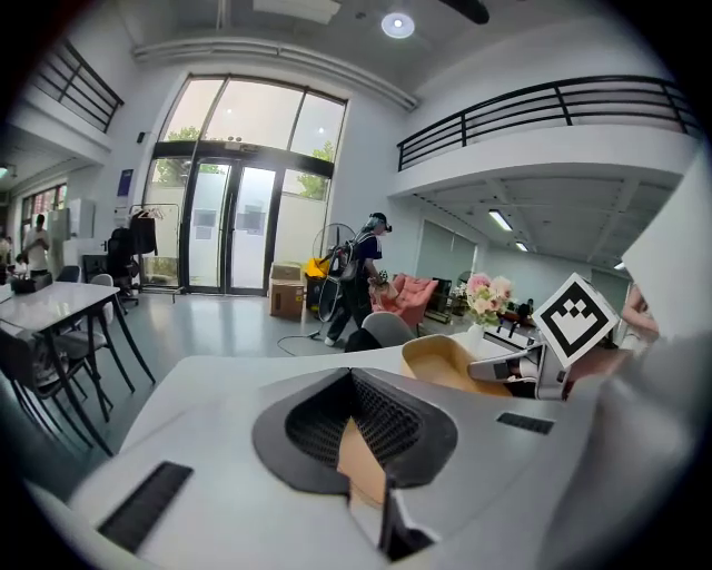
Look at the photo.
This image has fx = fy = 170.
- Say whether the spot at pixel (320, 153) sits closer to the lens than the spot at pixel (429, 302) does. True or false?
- True.
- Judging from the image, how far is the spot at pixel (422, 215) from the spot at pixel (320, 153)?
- 2.66 meters.
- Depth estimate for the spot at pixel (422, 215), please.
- 3.74 meters.
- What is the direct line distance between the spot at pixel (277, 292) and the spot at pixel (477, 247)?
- 6.42 meters.
